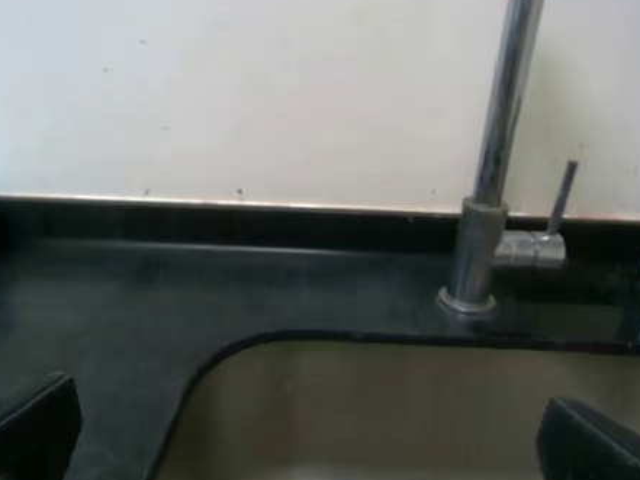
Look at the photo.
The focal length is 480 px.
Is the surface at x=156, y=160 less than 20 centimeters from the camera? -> no
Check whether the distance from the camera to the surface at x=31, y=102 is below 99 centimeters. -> yes
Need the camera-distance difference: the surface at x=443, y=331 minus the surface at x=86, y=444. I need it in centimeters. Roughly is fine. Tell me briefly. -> It's 12 centimeters deeper.
